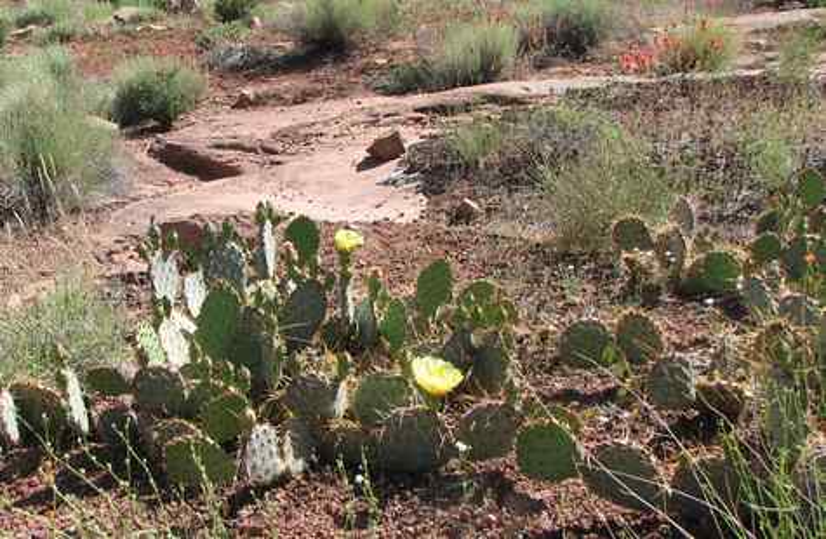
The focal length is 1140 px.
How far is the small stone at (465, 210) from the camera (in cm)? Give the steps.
Endpoints: (450, 211), (482, 211)
Actual size ≈ 19.4 cm
Size in pixels = 482 - 450 = 32 px
Distance from the camera = focal length * actual size / size in pixels = 1140 * 19.4 / 32 = 691.1 cm
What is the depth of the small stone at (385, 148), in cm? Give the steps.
Endpoints: (367, 155), (404, 141)
Actual size ≈ 29.7 cm
Size in pixels = sqrt((404 - 367)^2 + (155 - 141)^2) = 40 px
Distance from the camera = focal length * actual size / size in pixels = 1140 * 29.7 / 40 = 846.5 cm
